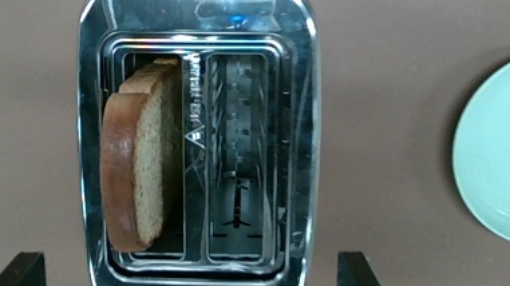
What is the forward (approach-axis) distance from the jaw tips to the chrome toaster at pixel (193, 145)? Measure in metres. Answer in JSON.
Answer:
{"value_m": 0.166}
